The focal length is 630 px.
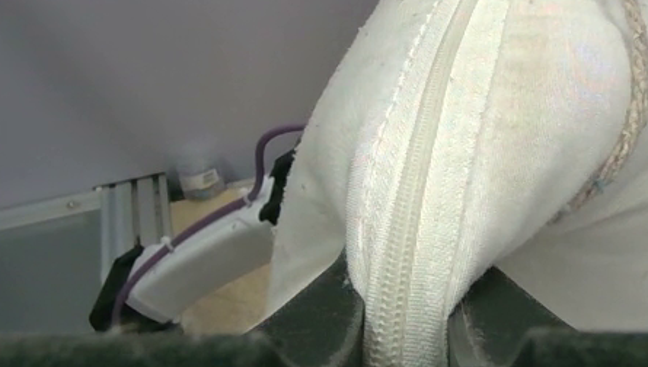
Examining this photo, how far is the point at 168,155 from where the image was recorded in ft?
3.131

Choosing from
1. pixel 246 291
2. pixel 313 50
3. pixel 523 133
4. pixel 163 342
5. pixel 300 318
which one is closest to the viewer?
pixel 163 342

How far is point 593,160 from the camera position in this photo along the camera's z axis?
0.382 ft

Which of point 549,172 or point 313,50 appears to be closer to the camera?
point 549,172

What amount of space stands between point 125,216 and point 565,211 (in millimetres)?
855

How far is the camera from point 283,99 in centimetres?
93.2

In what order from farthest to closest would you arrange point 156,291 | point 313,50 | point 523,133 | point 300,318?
point 313,50 > point 156,291 > point 523,133 > point 300,318

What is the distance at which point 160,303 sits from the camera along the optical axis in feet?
2.104

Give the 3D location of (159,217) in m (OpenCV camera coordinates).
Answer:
(-0.221, 0.046, 0.915)

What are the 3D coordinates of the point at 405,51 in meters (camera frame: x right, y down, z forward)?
(0.016, -0.026, 0.121)

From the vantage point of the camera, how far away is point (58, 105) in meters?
0.863

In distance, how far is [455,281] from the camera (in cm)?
9.1

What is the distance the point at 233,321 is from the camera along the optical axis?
2.578 ft

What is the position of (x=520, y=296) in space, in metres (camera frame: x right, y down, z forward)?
(0.028, 0.016, 0.089)

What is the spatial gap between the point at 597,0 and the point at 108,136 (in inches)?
33.40

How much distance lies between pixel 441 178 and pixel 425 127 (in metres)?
0.011

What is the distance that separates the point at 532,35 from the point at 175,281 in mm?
543

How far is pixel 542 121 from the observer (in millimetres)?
110

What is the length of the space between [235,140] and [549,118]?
86.9cm

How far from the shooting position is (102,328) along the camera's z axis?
0.654 metres

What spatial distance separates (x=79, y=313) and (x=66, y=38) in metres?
0.331

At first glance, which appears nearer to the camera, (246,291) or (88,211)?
(246,291)

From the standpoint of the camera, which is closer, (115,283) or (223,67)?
(115,283)
